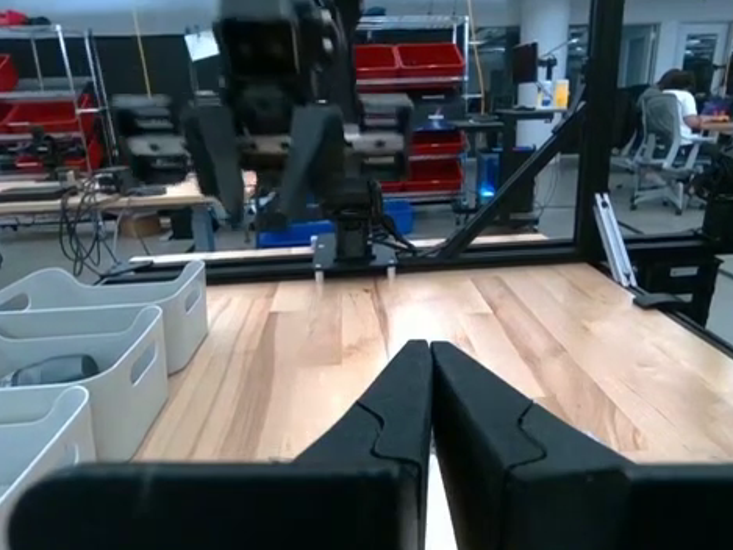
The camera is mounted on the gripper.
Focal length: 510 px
### depth of the point at x=666, y=196
A rough figure will do.
3.73 metres

### depth of the point at x=357, y=260
A rough figure will do.
0.76 metres

### depth of the point at x=577, y=294
A rough figure will do.
0.65 metres

### depth of the point at x=388, y=386
A rough figure will do.
0.08 metres

### depth of the point at x=92, y=264
A rough figure will do.
2.43 metres

